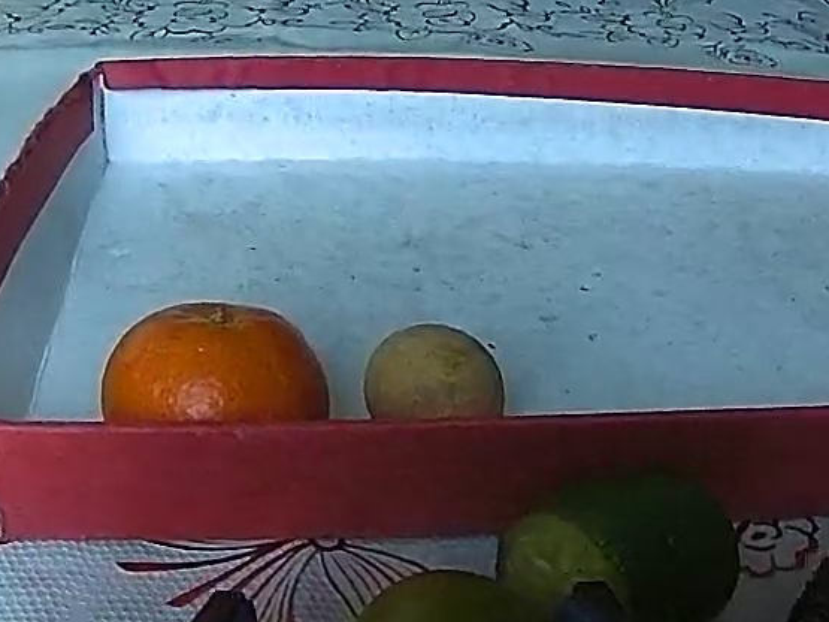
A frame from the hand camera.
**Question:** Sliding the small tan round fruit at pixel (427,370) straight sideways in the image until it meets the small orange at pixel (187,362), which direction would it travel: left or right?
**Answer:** left

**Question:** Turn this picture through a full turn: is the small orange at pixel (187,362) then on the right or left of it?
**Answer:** left

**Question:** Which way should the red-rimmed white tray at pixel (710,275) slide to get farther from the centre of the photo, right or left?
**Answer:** right

